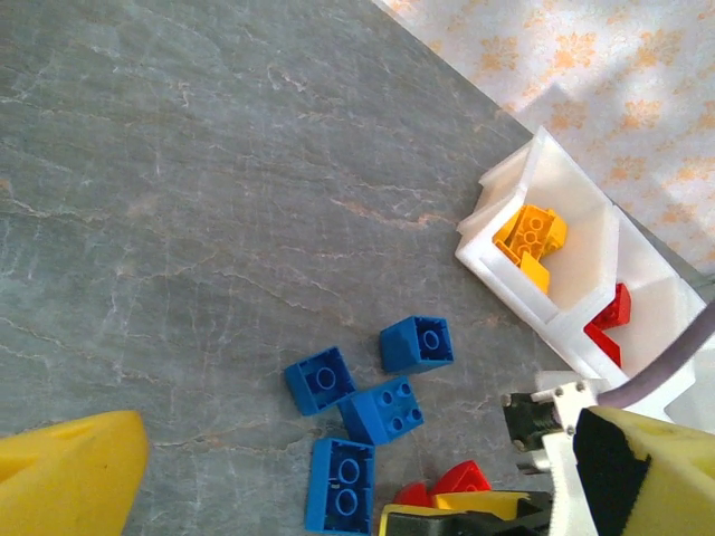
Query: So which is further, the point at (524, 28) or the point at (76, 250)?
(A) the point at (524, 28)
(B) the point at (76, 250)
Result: A
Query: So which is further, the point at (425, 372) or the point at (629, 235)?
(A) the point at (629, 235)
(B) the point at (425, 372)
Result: A
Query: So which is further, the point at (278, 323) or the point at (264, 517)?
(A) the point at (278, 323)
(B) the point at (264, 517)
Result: A
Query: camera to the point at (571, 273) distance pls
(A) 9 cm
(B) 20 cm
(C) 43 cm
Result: C
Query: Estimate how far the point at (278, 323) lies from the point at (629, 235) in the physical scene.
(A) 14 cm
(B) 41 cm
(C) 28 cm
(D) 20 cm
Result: B
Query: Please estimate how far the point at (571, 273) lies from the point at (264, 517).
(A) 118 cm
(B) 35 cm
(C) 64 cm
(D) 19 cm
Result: B
